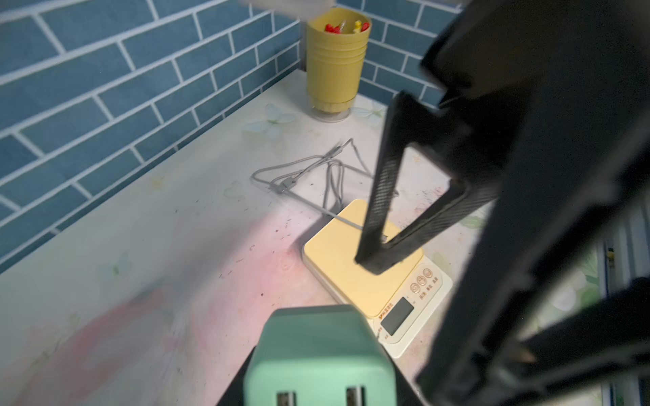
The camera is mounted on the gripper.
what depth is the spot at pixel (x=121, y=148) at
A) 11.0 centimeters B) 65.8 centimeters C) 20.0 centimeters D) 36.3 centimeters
D)
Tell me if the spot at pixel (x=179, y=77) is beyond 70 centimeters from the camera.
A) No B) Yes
A)
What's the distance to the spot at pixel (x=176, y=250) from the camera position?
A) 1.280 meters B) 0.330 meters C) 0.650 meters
B)
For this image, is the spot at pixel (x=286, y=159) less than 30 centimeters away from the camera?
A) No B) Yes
A)
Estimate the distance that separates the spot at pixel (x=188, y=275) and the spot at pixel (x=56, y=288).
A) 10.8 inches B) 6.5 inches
B)
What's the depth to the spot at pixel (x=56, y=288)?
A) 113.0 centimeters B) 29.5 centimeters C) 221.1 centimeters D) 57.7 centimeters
B)
